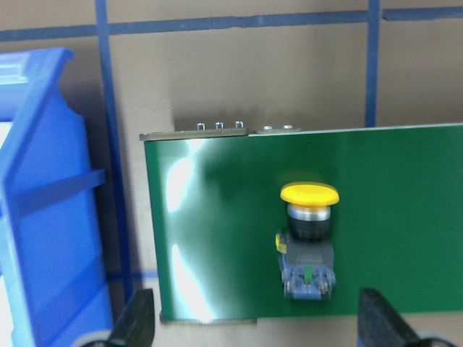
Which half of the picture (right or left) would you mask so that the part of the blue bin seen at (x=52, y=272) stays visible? right
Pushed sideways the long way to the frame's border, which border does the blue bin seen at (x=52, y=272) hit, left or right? right
